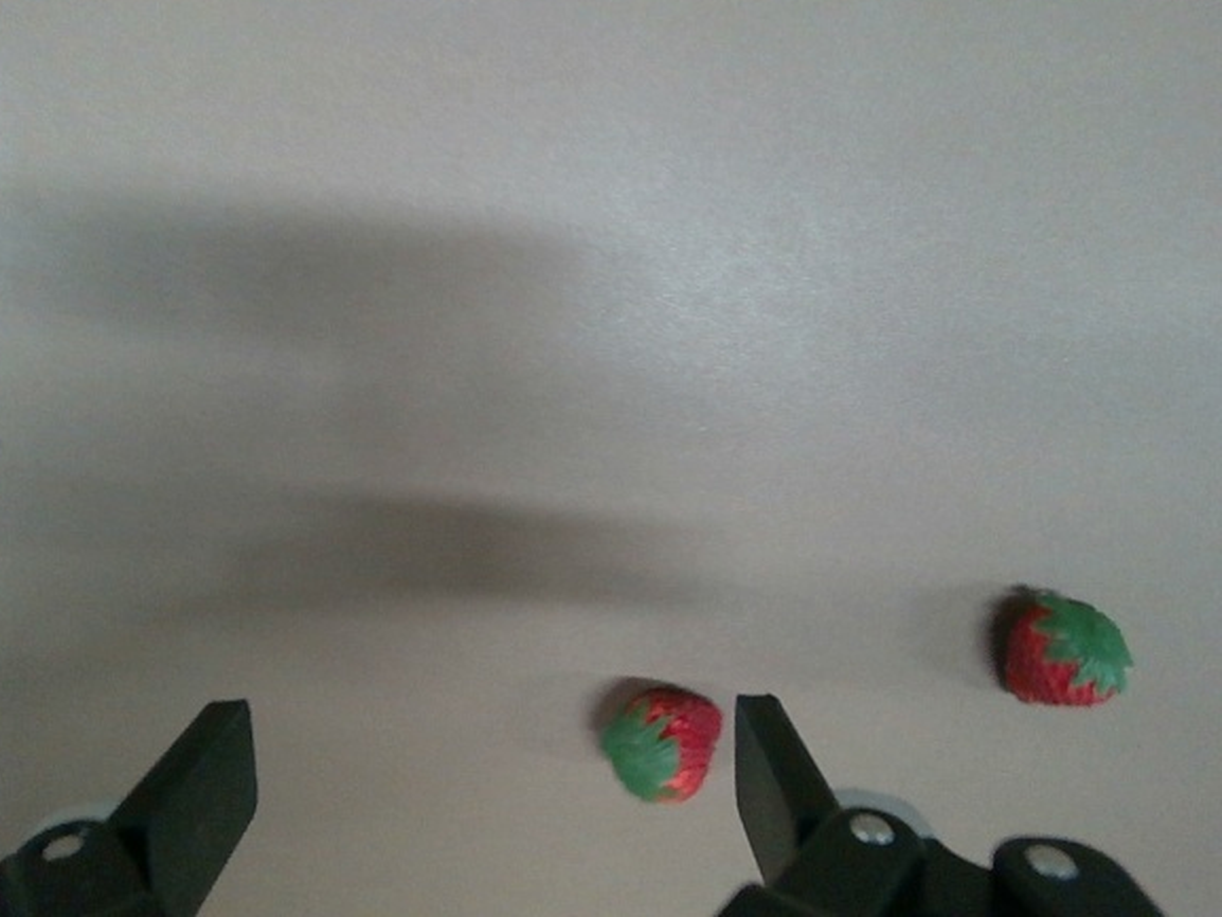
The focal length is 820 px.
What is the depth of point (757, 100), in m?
0.23
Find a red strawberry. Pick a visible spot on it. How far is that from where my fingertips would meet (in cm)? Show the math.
Where the fingertips would meet: pixel (495, 710), depth ≈ 16.4 cm
Red strawberry: pixel (1068, 657), depth ≈ 23.4 cm
Ahead = object depth − fingertip depth = 23.4 − 16.4 = 7.0 cm
Right of the fingertips ≈ 16.1 cm
Down from the fingertips ≈ 1.1 cm
Total distance = √(ahead² + right² + down²) = √(7.0² + 16.1² + 1.1²) = 17.6 cm
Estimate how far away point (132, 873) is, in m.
0.10
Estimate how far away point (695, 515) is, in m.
0.25
